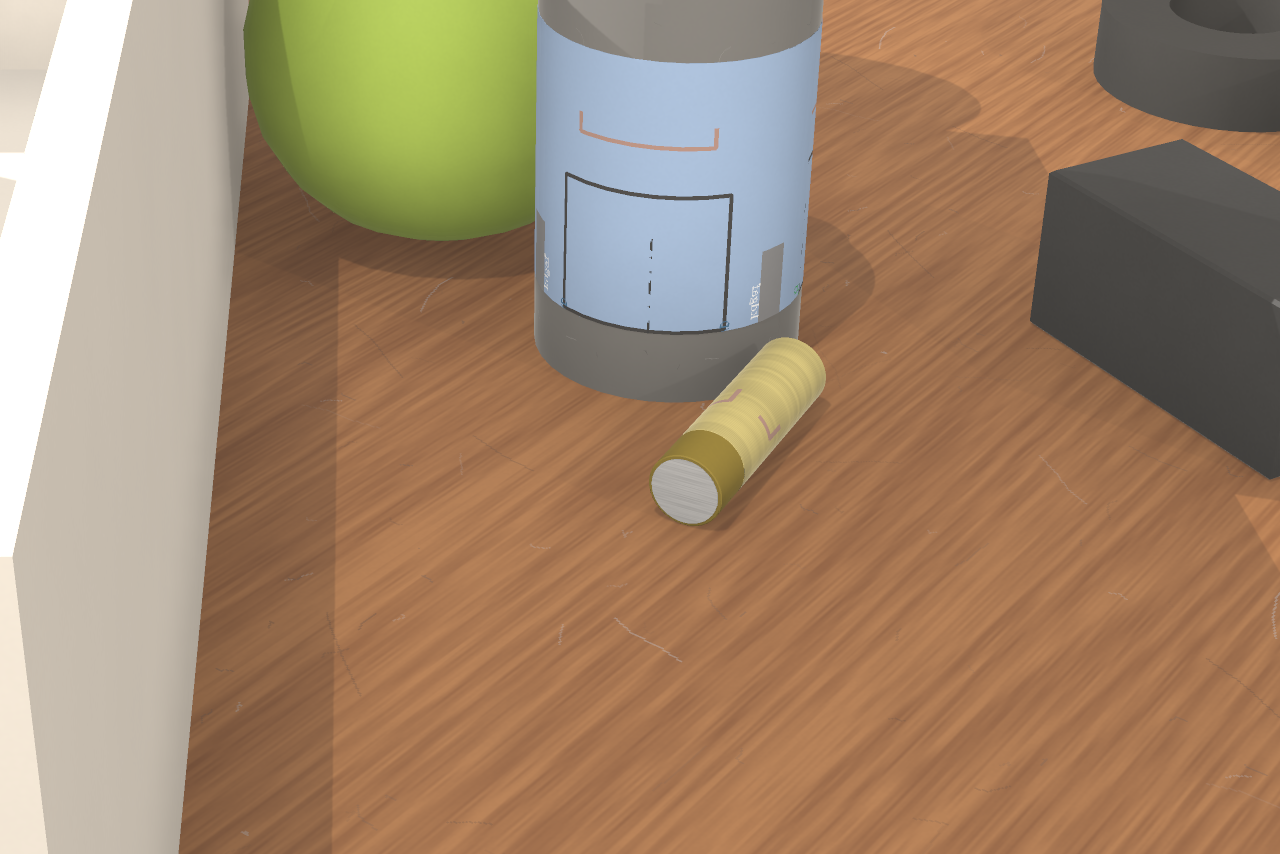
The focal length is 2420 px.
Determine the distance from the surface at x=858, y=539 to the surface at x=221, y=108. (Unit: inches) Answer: 6.3
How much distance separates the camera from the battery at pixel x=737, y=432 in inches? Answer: 17.1
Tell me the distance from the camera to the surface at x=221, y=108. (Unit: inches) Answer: 19.2
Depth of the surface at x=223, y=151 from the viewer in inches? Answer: 19.3
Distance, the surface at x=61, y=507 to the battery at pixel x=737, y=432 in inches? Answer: 8.4
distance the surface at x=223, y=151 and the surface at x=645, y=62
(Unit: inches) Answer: 4.0
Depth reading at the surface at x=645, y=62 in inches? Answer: 17.1
